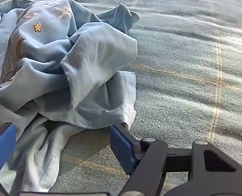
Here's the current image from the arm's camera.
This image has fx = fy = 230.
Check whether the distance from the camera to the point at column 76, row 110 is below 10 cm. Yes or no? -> No.
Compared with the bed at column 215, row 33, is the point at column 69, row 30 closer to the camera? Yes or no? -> Yes.
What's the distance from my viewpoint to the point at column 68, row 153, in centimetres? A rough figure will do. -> 26
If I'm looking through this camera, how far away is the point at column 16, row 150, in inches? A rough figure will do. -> 9
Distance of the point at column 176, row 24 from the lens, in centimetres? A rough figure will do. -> 40
